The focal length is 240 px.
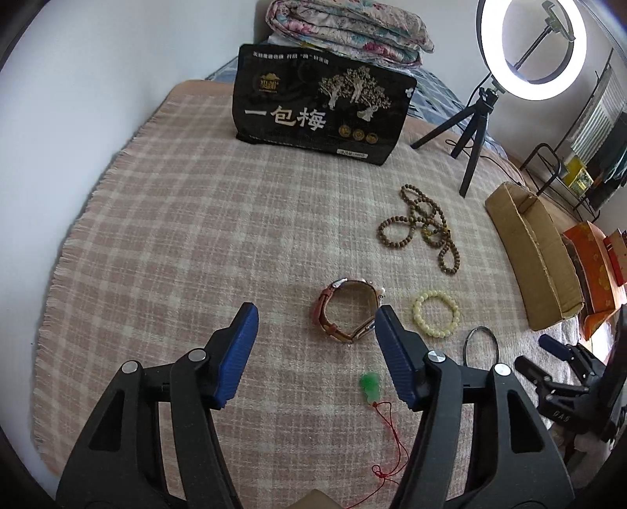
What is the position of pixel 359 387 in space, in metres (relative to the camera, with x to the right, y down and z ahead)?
(0.040, 0.125, 0.186)

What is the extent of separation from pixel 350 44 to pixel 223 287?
1097mm

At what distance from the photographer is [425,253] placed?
10.82 inches

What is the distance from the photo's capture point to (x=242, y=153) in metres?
0.307

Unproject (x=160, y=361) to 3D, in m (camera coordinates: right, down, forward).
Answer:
(-0.134, 0.100, 0.161)

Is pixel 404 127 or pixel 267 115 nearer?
pixel 267 115

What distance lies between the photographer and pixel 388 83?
24.9cm

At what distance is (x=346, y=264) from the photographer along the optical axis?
247 millimetres

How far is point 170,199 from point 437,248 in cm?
33.7

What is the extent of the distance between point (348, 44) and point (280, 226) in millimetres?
1011

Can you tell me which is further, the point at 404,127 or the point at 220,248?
the point at 404,127

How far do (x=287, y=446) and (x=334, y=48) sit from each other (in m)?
1.212

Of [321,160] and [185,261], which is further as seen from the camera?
[321,160]

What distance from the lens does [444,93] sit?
864mm

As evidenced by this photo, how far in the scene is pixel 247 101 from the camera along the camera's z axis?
10.67 inches

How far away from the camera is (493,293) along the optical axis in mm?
263

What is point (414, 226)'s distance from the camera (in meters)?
0.289

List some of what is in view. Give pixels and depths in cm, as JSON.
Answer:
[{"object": "brown-strapped watch", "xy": [347, 313], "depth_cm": 22.0}, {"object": "black printed bag", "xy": [321, 106], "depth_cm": 28.5}, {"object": "checked blanket", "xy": [188, 219], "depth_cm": 23.6}, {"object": "pendant", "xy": [370, 386], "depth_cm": 18.6}]
